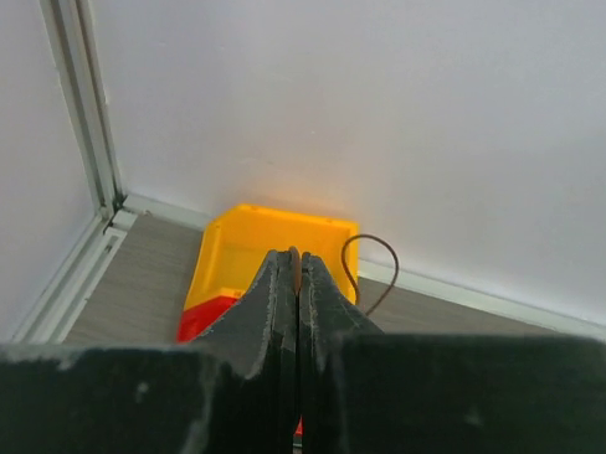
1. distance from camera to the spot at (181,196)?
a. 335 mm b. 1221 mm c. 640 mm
c
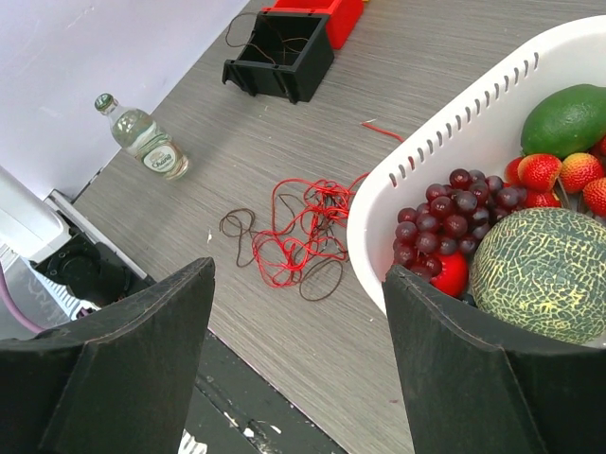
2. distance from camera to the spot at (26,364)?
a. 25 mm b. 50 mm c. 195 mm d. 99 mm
b
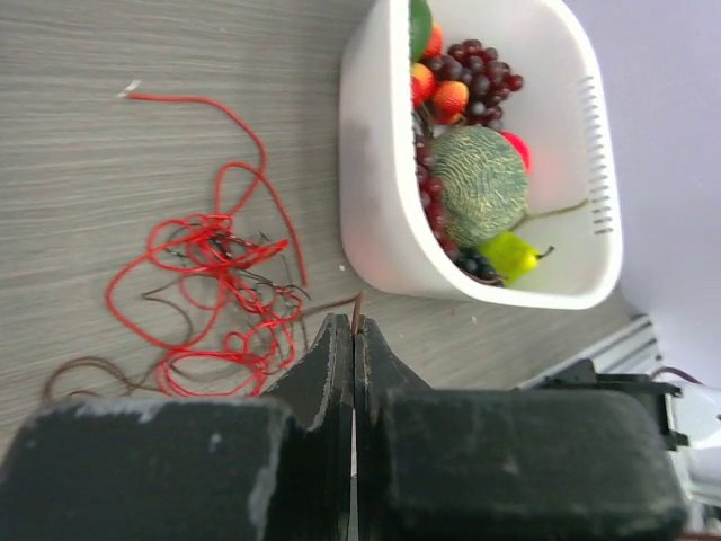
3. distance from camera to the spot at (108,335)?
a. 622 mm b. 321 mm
b
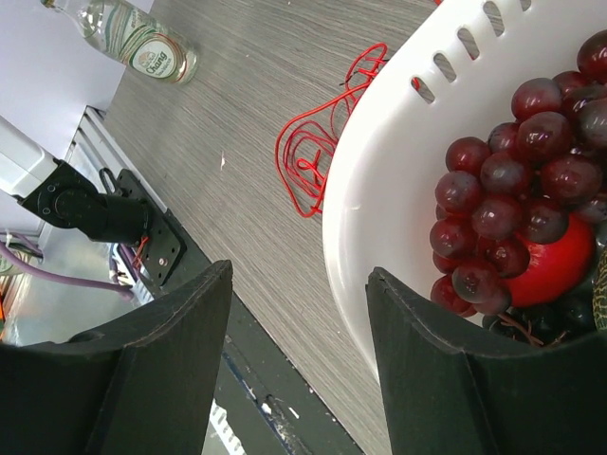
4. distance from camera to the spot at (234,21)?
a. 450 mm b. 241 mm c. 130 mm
a
